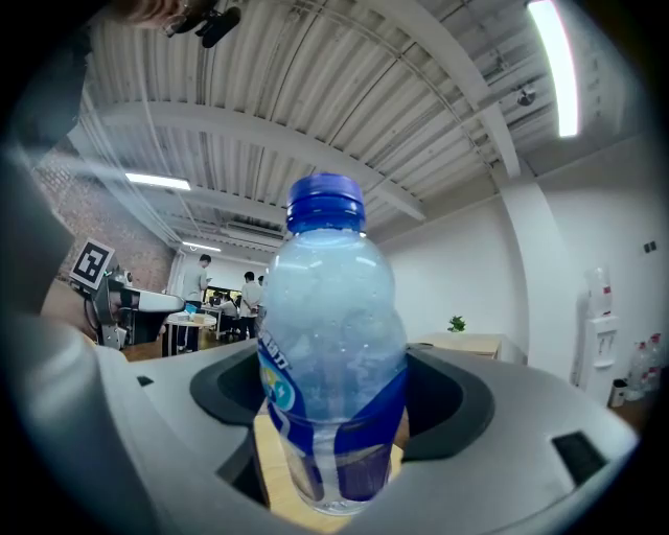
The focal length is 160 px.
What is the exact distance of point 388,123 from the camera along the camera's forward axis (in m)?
1.347

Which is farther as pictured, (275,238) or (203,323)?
(275,238)

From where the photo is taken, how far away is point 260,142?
4.435 feet

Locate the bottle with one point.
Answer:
(326,345)

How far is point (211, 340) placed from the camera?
9.505 ft

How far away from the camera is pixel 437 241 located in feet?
7.772

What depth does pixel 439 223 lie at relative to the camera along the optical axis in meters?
2.357

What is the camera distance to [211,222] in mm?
3574

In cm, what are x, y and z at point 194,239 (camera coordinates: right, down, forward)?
(-432.5, -76.6, 391.7)

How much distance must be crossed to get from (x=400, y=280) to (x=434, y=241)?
0.955 meters

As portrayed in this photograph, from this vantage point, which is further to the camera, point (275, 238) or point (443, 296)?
point (275, 238)

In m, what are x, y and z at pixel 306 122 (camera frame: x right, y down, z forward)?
(-0.315, -1.576, 1.395)

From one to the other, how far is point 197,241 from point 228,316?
259.0 centimetres

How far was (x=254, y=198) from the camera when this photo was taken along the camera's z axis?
2704 mm

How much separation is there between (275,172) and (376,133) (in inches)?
60.56

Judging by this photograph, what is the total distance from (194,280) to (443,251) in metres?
4.077

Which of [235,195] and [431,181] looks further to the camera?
[235,195]

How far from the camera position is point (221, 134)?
1160mm
